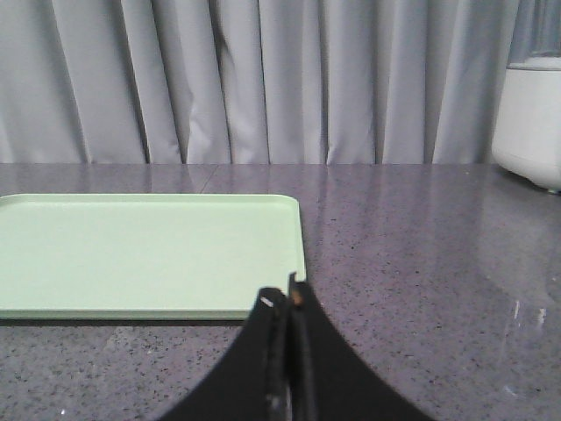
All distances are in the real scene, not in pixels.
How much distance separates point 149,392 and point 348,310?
14.9 cm

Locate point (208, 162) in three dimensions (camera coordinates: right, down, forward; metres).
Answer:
(-0.125, -0.067, 0.772)

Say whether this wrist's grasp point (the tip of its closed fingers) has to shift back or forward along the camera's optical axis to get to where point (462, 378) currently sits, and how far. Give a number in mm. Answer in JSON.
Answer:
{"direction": "forward", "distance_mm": 138}

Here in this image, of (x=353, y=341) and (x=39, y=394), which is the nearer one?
(x=39, y=394)

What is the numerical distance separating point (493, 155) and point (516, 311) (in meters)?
0.425

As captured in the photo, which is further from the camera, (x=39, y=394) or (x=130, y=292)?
(x=130, y=292)

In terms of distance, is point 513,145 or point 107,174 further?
point 107,174

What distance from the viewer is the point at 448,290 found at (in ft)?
1.148

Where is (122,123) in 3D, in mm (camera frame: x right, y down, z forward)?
(-270, -134, 754)

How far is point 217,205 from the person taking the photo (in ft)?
1.774

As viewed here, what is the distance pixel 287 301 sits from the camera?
0.333 ft

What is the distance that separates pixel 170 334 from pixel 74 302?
89mm

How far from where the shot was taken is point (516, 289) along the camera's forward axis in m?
0.351

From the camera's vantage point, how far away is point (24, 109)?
29.52 inches

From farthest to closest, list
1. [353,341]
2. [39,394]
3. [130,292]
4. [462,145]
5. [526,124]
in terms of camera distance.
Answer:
[462,145] > [526,124] > [130,292] > [353,341] > [39,394]

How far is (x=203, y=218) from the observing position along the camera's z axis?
497 millimetres

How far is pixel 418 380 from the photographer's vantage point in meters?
0.253

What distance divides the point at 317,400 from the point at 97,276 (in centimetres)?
34.3

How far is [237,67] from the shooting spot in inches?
28.14

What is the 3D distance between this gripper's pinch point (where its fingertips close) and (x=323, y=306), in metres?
0.219

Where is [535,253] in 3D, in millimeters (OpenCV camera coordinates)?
(244, 51, 414)

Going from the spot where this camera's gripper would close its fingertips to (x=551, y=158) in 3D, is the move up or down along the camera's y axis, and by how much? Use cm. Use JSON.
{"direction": "up", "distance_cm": 8.6}

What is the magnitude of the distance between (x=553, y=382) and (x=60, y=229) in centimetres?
45.5

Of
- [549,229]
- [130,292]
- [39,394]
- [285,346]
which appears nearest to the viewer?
[285,346]

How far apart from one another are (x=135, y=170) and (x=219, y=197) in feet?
0.816

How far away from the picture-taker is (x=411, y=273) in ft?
1.240

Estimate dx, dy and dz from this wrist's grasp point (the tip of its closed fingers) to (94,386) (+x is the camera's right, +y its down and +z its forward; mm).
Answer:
(-108, 75, 133)
